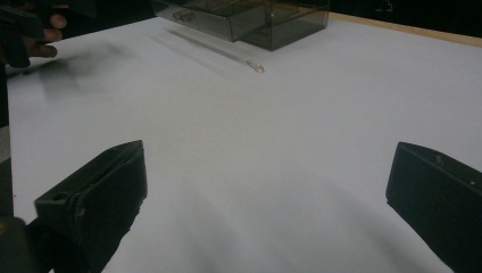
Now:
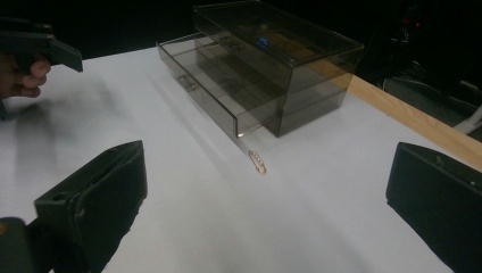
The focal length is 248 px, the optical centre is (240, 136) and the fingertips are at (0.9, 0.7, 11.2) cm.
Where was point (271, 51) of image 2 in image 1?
out of view
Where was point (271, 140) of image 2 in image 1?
[265, 53]
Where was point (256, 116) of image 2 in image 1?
[247, 22]
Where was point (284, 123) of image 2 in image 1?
[275, 34]
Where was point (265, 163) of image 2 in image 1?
[262, 65]
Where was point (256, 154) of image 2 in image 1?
[254, 60]
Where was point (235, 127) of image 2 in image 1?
[230, 29]
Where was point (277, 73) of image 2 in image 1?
out of view
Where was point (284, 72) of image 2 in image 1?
out of view
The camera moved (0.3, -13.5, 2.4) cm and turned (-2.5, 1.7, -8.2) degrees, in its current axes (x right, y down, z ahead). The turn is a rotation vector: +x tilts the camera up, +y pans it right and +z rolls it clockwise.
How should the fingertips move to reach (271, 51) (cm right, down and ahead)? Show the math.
Same point in image 1: out of view, so can't triangulate
Estimated depth ≈ 28.4 cm
Right of the camera = (x − centre x) × depth / focal length = (271 − 240) × 28.4 / 248 = 3.5 cm
Down from the camera = (y − centre y) × depth / focal length = (51 − 136) × 28.4 / 248 = -9.7 cm
From the fingertips = (right, down, depth) − fingertips = (3.5, -9.7, 28.4) − (0.9, 0.7, 11.2) = (2.6, -10.4, 17.2) cm
Between the fingers? no
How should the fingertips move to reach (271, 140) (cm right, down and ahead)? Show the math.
Same point in image 1: (265, 53)
Lens distortion: small
Corrected for the turn = (265, 53) rotated by (2.5, -1.7, 8.2) degrees = (270, 45)
Shift in y = 45 − 140 = -95 px
Pixels from centre = 45 − 136 = -91 px
Depth = (focal length × move down − pixels from centre × move ahead) / shift = (248 × (-13.5) − (-91) × 2.4) / (-95) = (-3348 − (-218.4)) / (-95) = -3129.6 / (-95) = 32.9 cm
Right of the camera = (x − centre x) × depth / focal length = (271 − 240) × 32.9 / 248 = 4.1 cm
Down from the camera = (y − centre y) × depth / focal length = (140 − 136) × 32.9 / 248 = 0.5 cm
From the fingertips = (right, down, depth) − fingertips = (4.1, 0.5, 32.9) − (0.9, 0.7, 11.2) = (3.2, -0.2, 21.7) cm
Between the fingers? no
